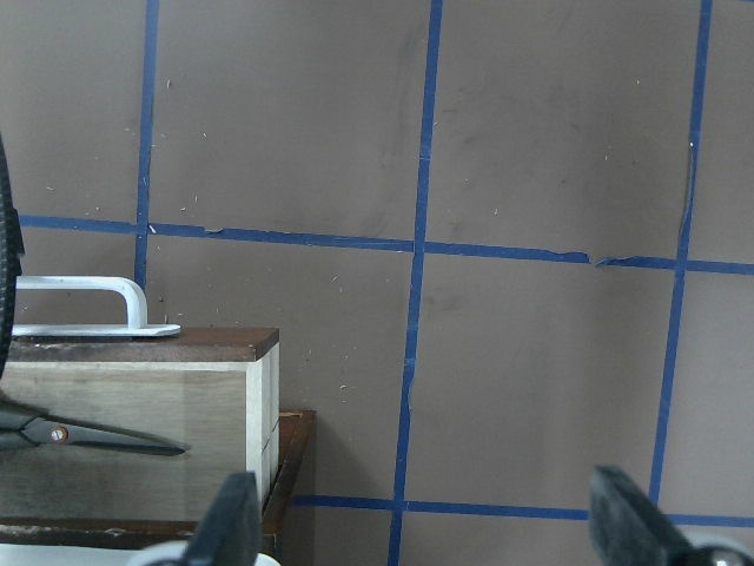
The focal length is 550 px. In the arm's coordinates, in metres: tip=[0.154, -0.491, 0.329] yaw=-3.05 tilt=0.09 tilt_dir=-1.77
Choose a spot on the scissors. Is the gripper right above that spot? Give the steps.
Scissors: at (25, 427)
Where the gripper would land: (386, 344)
Gap right in the picture: about -0.218 m
Gap up in the picture: about -0.024 m
Picture right, in the arm's axes = (cos(yaw), sin(yaw)) = (cos(-3.05), sin(-3.05)) = (-0.996, -0.091)
Picture up, in the arm's axes = (-sin(yaw), cos(yaw)) = (0.091, -0.996)
Move = gap right * picture right + gap up * picture up = -0.218 * (-0.996, -0.091) + (-0.024) * (0.091, -0.996) = (0.215, 0.044) m
Goal = tip + move = (0.154, -0.491) + (0.215, 0.044) = (0.369, -0.447) m
Length of the move = sqrt(0.215^2 + 0.044^2) = 0.219 m
Lined up (within 0.02 m)? 0.219 >= 0.02, so no
